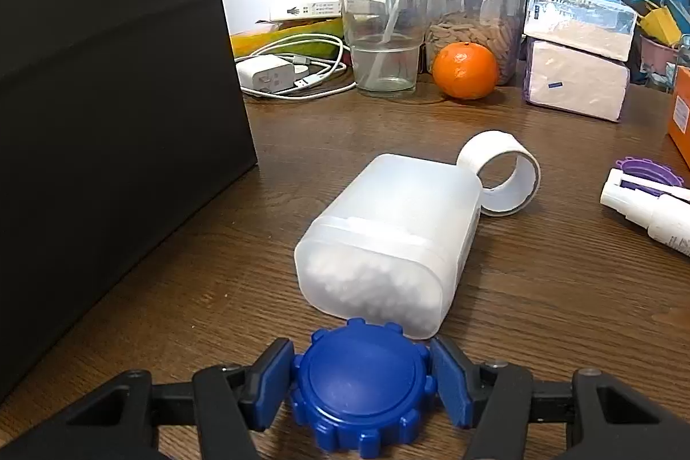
Input: i need the depth for the blue ridged cap seen at (364, 384)
(in m)
Output: 0.132m
Input: Judging by the image, how wide do you think the blue ridged cap seen at (364, 384) is, in m?
Output: 0.045m
Input: How far is the tall black box seen at (79, 113) to the purple lid seen at (637, 167), in m?
Output: 0.341m
Input: I want to know how far the blue ridged cap seen at (364, 384) is from the translucent white bottle seen at (681, 226). (in m)
Output: 0.203m
